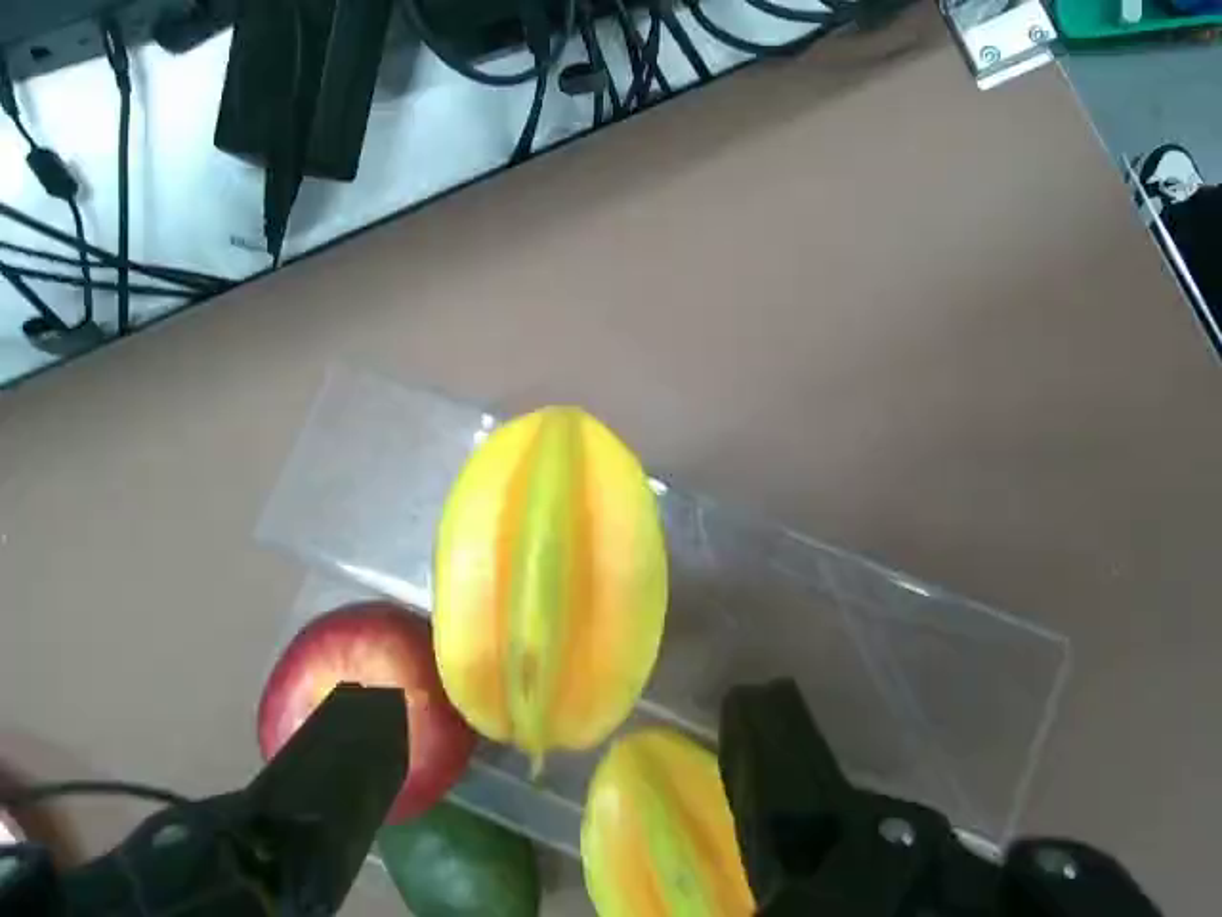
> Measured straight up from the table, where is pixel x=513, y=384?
about 0.000 metres
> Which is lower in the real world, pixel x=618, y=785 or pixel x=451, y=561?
pixel x=618, y=785
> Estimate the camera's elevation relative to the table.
about 0.414 metres
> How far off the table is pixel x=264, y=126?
about 0.039 metres
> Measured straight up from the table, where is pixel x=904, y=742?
about 0.147 metres
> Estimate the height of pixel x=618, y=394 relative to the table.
about 0.000 metres
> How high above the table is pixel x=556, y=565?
about 0.212 metres
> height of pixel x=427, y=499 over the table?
about 0.148 metres
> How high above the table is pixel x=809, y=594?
about 0.145 metres
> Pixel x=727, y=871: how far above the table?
about 0.145 metres
